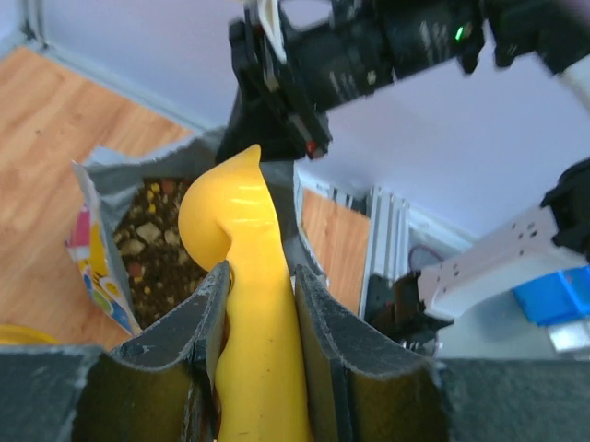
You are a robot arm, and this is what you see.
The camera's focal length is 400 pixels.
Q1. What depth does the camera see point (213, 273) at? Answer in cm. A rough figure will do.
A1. 13 centimetres

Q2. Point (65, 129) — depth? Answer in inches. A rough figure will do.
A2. 24 inches

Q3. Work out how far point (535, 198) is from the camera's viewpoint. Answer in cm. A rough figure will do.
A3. 81 centimetres

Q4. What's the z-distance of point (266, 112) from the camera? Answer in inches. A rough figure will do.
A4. 11 inches

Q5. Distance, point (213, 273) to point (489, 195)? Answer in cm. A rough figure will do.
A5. 81 centimetres

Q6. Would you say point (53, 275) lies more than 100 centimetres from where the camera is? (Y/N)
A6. N

